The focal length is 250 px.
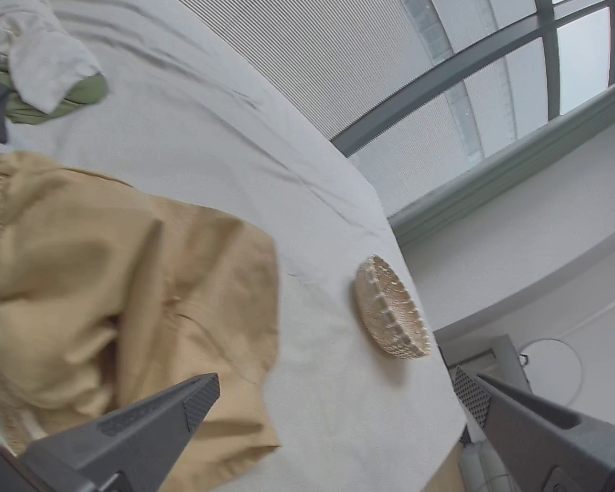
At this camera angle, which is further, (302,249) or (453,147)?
(453,147)

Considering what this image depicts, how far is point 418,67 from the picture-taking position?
3.692 ft

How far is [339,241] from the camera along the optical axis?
2.155 feet

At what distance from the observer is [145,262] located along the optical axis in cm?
13.4

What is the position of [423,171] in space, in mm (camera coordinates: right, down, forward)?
(801, -527, 1573)

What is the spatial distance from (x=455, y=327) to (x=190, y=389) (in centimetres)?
211.9

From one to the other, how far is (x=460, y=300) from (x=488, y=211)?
769 mm

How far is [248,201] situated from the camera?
1.404 feet

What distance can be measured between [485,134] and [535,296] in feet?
4.818

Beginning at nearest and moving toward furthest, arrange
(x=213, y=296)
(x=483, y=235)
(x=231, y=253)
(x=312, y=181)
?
(x=213, y=296) → (x=231, y=253) → (x=312, y=181) → (x=483, y=235)

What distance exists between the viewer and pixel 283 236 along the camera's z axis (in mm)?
459

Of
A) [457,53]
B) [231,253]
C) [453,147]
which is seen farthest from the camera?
[453,147]

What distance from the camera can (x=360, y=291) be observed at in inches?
20.23

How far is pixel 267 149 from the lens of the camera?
23.28 inches

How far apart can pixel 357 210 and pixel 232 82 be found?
0.636 m

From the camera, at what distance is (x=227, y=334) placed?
18.1 cm

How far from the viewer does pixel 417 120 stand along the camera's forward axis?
1.274 meters

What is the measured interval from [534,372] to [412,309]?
6.914 feet

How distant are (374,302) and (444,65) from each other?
1432 mm

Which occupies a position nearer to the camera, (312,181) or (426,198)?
(312,181)

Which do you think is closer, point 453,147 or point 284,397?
point 284,397

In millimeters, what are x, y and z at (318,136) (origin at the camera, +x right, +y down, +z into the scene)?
(47, -521, 1127)

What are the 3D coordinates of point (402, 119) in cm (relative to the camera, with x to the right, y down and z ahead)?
(52.7, -72.2, 125.2)
